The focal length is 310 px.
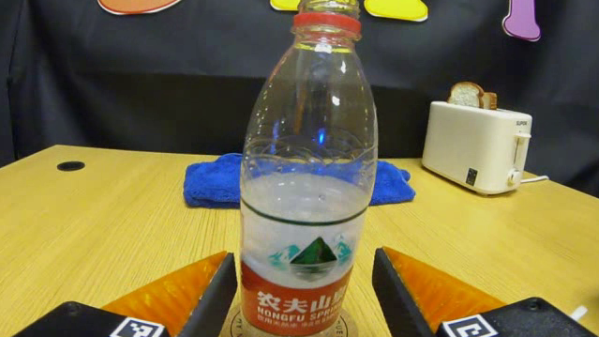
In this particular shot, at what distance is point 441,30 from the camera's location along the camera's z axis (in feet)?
1.751

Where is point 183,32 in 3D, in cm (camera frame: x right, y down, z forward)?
(-23.8, -30.0, 50.3)

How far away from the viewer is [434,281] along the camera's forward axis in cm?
11.3

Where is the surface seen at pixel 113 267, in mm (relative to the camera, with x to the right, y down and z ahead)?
(-166, 107, 219)

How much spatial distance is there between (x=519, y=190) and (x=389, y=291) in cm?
51.7

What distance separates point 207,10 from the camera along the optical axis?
0.499 m

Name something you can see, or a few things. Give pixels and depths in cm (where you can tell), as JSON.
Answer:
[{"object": "folded blue towel", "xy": [217, 183], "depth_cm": 39.5}, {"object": "wooden table", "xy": [22, 240]}, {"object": "white toaster", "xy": [478, 145], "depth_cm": 43.1}, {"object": "water bottle", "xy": [307, 183]}]

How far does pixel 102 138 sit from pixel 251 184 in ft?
2.005

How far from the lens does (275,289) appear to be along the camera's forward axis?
13.0 centimetres

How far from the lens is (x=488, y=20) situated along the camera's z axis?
52.3 centimetres

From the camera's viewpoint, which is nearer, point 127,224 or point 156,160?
point 127,224

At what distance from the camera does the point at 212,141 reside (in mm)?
582

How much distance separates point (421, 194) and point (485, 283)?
8.82 inches

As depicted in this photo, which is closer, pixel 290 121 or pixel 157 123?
pixel 290 121

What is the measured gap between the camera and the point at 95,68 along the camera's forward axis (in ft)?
1.617

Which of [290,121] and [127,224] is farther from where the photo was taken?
[127,224]

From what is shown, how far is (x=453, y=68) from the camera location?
1.861ft

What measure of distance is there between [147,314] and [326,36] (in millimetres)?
145
